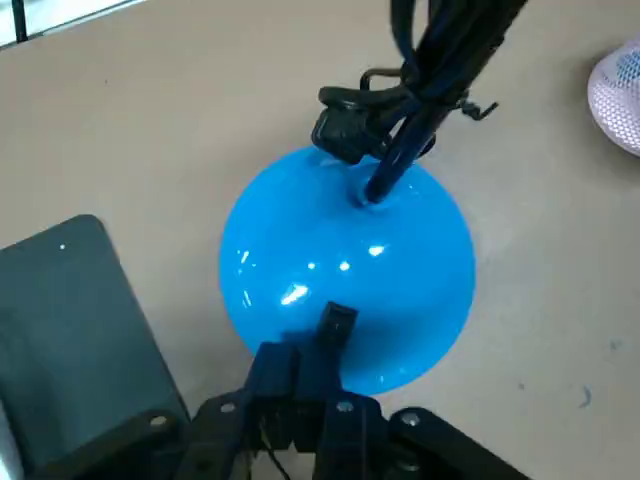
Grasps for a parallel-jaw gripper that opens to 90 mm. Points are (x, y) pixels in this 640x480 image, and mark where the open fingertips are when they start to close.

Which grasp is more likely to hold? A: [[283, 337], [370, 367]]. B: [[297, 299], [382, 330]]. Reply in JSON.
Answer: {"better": "B", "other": "misses"}

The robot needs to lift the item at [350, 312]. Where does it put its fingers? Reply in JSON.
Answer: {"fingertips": [[297, 312], [376, 331]]}

